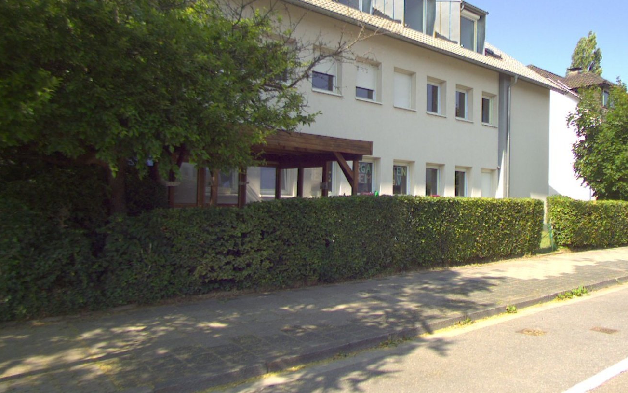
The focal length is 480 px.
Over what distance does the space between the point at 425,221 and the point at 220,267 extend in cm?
453

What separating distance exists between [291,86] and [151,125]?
1.77m

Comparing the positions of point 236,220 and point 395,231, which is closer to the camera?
point 236,220

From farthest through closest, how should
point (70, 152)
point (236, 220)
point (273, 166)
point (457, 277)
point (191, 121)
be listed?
point (273, 166) → point (457, 277) → point (236, 220) → point (191, 121) → point (70, 152)

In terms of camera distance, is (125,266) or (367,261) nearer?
(125,266)

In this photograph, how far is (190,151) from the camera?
5955mm

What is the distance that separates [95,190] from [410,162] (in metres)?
11.2

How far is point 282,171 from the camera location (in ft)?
38.6

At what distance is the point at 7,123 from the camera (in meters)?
5.20

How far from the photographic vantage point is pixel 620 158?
17033 millimetres

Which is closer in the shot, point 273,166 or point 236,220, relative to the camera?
point 236,220

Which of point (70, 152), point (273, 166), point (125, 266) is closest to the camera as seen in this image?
point (70, 152)

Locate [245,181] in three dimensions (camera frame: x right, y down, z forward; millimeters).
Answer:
(-1754, -386, 12801)

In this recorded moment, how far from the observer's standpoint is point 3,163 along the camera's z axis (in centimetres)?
803

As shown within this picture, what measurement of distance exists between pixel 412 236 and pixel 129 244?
535 centimetres

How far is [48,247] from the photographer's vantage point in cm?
616

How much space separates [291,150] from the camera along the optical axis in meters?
10.3

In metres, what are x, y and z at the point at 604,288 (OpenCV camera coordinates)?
(5.37, 1.64, 8.34)

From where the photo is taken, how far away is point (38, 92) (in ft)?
18.4

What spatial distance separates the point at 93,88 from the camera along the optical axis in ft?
17.5

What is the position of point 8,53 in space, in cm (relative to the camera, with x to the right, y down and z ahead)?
(-287, -130, 487)

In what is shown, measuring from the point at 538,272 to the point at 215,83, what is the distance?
284 inches

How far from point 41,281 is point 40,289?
4.1 inches
